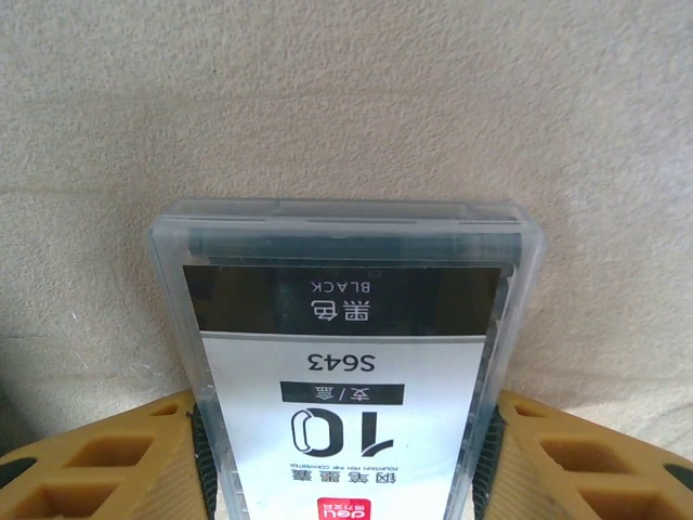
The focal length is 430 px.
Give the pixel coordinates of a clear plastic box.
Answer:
(347,326)

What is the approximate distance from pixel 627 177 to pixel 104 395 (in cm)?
10.7

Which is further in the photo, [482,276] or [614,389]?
[614,389]

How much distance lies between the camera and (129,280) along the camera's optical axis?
7.4cm

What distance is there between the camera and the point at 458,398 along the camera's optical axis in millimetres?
73

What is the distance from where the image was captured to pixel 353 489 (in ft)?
0.285

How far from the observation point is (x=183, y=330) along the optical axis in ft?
0.220

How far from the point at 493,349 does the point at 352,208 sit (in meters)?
0.032

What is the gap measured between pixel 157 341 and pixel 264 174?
43 millimetres

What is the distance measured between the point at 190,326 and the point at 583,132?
63mm

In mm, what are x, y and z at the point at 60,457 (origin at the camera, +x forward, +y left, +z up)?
(65, 44, -31)

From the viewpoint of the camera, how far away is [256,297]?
0.205 ft

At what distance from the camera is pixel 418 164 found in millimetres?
60

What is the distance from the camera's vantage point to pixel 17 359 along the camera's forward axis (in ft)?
0.286

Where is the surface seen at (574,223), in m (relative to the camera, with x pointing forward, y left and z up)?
(0.065, -0.035, 0.005)

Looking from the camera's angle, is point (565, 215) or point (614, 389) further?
point (614, 389)

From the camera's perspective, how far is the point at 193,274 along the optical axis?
0.201 feet
